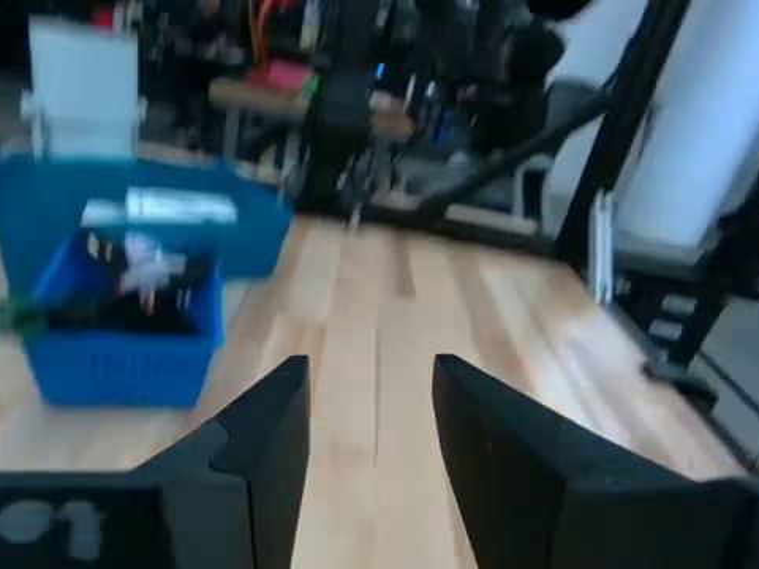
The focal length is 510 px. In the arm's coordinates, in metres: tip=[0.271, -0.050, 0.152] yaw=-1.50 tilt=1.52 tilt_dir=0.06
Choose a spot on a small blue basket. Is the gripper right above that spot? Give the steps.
Small blue basket: pixel (124, 323)
Going straight down, the gripper lands: below the picture
Gap right in the picture ≈ -0.117 m
Gap up in the picture ≈ 0.182 m
Picture right, in the arm's axes = (cos(yaw), sin(yaw)) = (cos(-1.50), sin(-1.50)) = (0.071, -0.997)
Picture up, in the arm's axes = (-sin(yaw), cos(yaw)) = (0.997, 0.071)
Move = gap right * picture right + gap up * picture up = -0.117 * (0.071, -0.997) + 0.182 * (0.997, 0.071) = (0.173, 0.130) m
Target = tip + move = (0.271, -0.050) + (0.173, 0.130) = (0.444, 0.080) m
Length of the move = sqrt(0.173^2 + 0.130^2) = 0.216 m
Lined up (within 0.02 m)? 0.216 >= 0.02, so no
